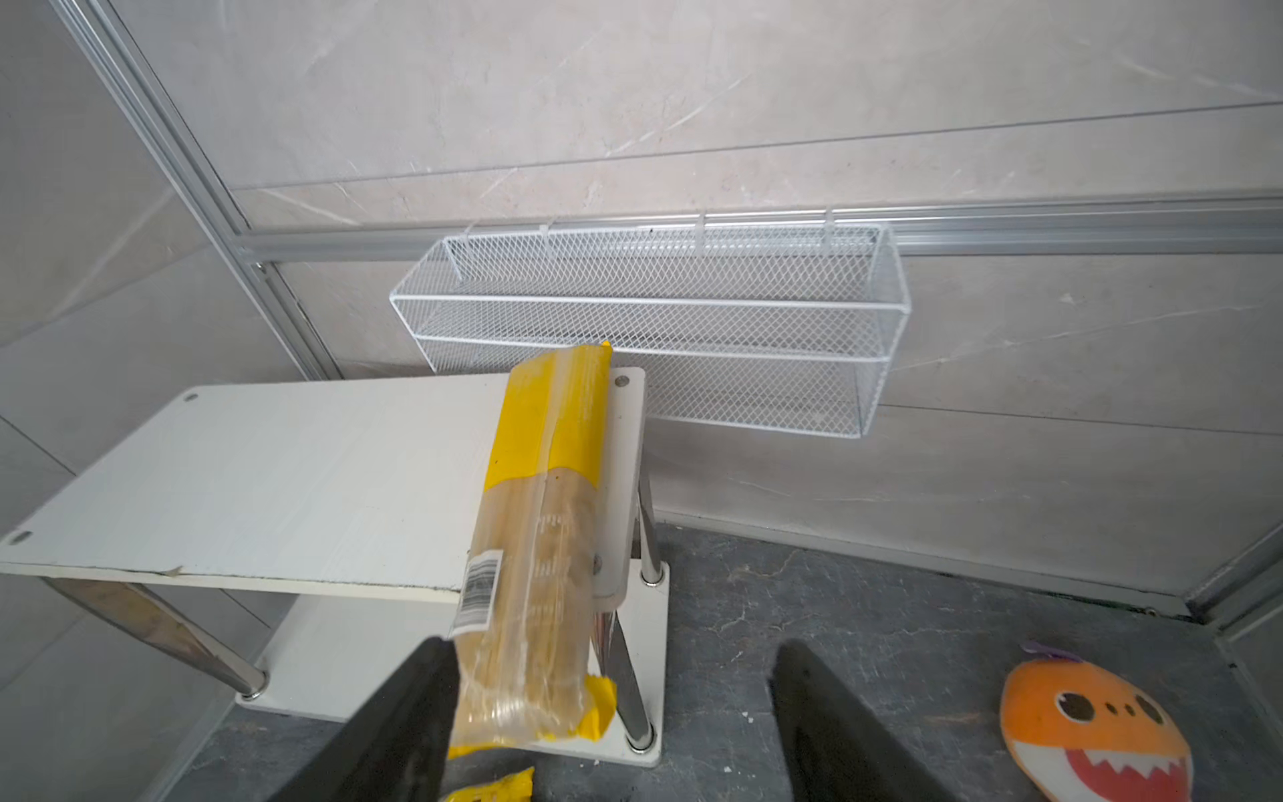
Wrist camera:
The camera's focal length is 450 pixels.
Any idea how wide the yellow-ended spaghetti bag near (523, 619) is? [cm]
Somewhere near 6.6 cm.
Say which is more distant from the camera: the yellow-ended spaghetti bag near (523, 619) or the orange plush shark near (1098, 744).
Farther: the orange plush shark
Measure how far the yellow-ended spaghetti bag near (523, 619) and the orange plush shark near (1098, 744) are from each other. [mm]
I get 496 mm.
